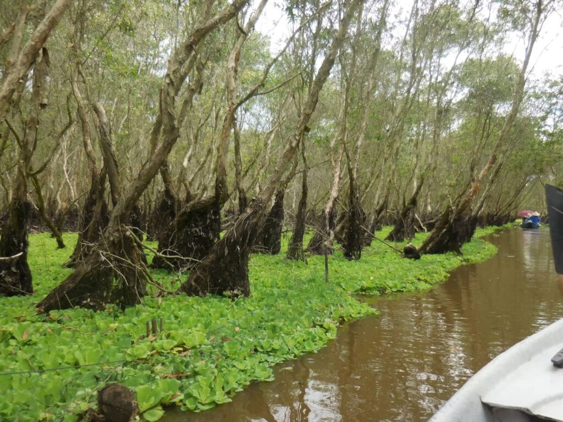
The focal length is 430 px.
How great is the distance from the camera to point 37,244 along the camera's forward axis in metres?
15.5

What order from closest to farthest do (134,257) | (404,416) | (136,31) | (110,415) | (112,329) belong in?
(110,415), (404,416), (112,329), (134,257), (136,31)

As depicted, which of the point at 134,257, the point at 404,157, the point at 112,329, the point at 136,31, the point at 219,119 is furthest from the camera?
the point at 404,157

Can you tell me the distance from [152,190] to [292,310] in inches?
546

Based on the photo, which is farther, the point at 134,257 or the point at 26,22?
the point at 26,22

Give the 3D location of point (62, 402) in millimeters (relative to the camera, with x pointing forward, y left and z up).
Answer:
(3465, 1752, -1536)

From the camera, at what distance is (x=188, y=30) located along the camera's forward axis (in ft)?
42.6

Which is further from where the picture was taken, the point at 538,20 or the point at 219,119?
the point at 219,119

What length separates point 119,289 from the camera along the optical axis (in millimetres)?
6488

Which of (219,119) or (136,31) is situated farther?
(219,119)

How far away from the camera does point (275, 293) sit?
807 centimetres

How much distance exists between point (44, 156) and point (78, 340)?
2349 centimetres

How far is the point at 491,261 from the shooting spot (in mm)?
16469

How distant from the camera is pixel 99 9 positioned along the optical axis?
37.9 ft

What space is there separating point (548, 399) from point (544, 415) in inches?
9.1

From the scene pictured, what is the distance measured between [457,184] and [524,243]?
6.55m

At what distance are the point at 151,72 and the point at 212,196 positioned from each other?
13415mm

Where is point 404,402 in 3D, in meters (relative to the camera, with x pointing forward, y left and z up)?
(4.29, -1.22, -1.90)

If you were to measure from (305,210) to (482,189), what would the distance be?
23.1 m

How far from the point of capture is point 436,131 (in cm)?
1980

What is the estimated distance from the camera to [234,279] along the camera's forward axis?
7645 mm

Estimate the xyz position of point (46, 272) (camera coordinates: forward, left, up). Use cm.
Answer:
(952, 517, -135)

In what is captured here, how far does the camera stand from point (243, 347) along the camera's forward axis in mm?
5184
